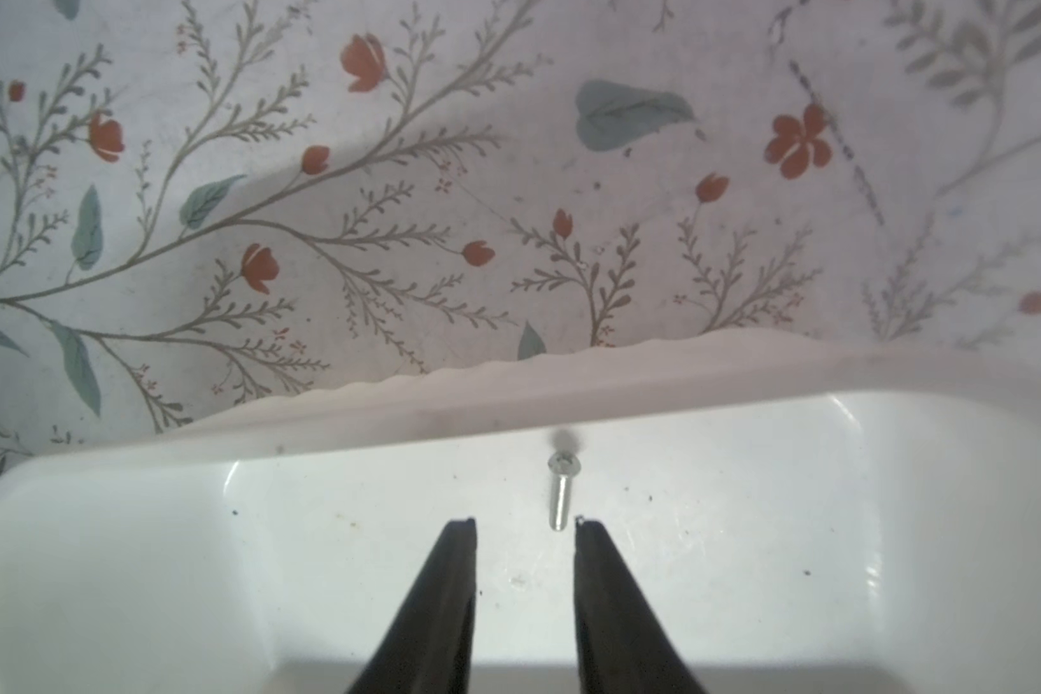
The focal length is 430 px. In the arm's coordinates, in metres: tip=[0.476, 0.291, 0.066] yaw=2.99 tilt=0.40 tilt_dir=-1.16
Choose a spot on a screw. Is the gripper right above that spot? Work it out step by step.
Screw: at (563, 464)
Where the gripper would land: (554, 460)
Offset right in the image: about 0.003 m
Offset up in the image: about -0.001 m
Image right, in the arm's axes = (cos(yaw), sin(yaw)) = (cos(2.99), sin(2.99)) = (-0.989, 0.151)
Image up, in the arm's axes = (-sin(yaw), cos(yaw)) = (-0.151, -0.989)
Move = offset right * image right + offset up * image up = 0.003 * (-0.989, 0.151) + (-0.001) * (-0.151, -0.989) = (-0.003, 0.001) m
New position = tip + move = (0.476, 0.291) + (-0.003, 0.001) = (0.473, 0.292) m
Length of the move = sqrt((-0.003)^2 + 0.001^2) = 0.003 m
Lined up (within 0.02 m)? 0.003 < 0.02, so yes
